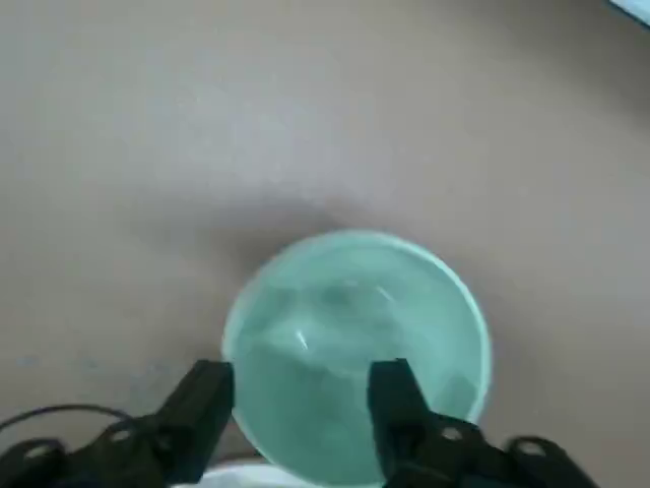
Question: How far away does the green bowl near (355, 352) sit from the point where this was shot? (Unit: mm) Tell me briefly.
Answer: The z-distance from the camera to the green bowl near (355, 352) is 216 mm.

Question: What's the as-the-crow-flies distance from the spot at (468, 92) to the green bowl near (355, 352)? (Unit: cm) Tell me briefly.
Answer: Between the spot at (468, 92) and the green bowl near (355, 352), the distance is 16 cm.

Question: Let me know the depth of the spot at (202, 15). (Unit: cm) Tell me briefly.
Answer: The spot at (202, 15) has a depth from the camera of 21 cm.

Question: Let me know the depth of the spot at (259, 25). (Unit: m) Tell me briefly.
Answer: From the viewpoint of this photo, the spot at (259, 25) is 0.21 m away.

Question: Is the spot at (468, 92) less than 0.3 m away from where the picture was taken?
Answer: Yes.

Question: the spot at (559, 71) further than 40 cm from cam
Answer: No.

